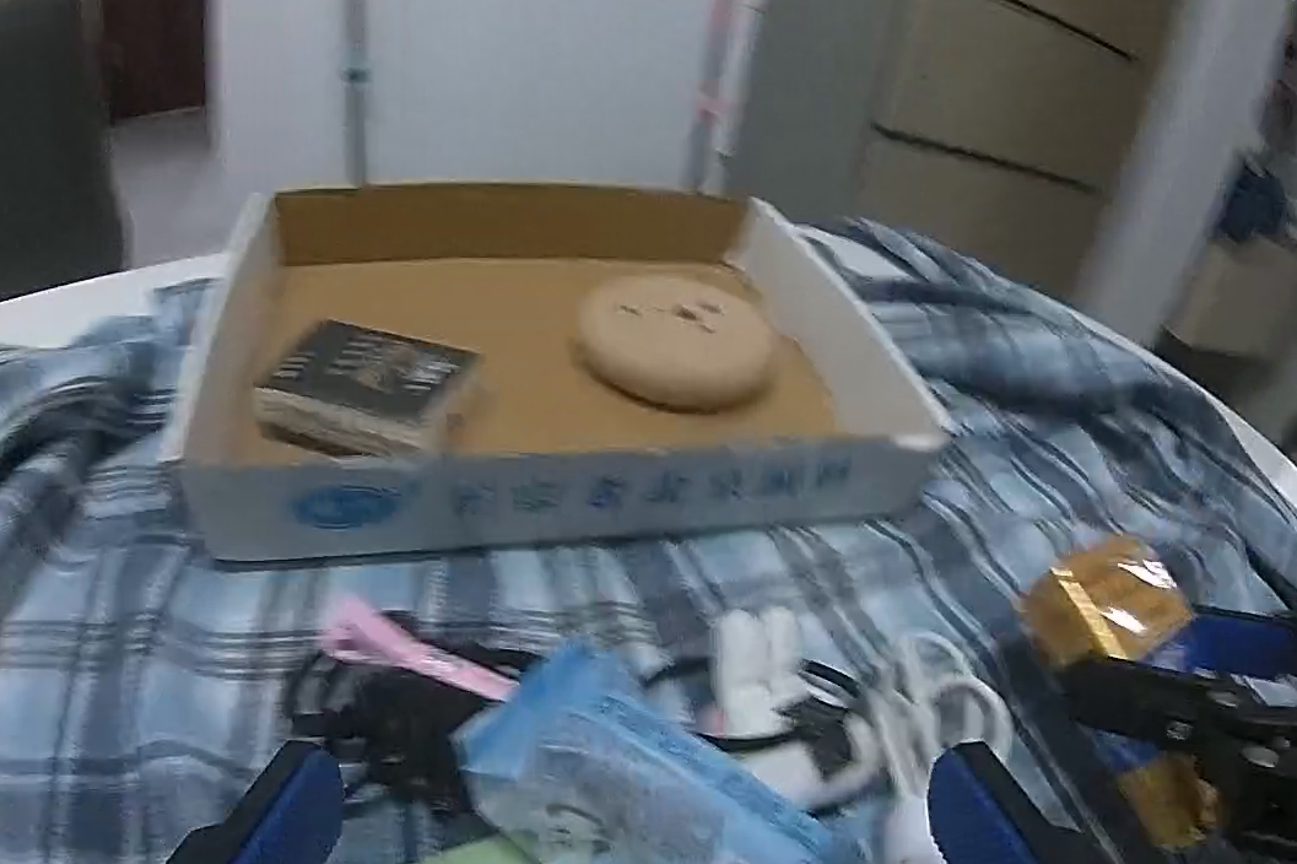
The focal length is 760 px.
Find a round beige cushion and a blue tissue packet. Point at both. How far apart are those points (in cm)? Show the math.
Round beige cushion: pixel (673, 346), depth ≈ 28.5 cm
Blue tissue packet: pixel (649, 811), depth ≈ 13.2 cm
Gap in the image plane ≈ 12.4 cm
Depth gap = 28.5 − 13.2 = 15.3 cm
Distance = √(gap in the image plane² + depth gap²) = √(12.4² + 15.3²) = 19.7 cm
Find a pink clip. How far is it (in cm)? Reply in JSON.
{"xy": [381, 646], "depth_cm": 16.3}
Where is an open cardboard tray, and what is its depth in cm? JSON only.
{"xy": [563, 506], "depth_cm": 21.4}
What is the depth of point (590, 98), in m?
1.201
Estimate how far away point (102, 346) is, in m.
0.216
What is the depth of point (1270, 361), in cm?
173.6
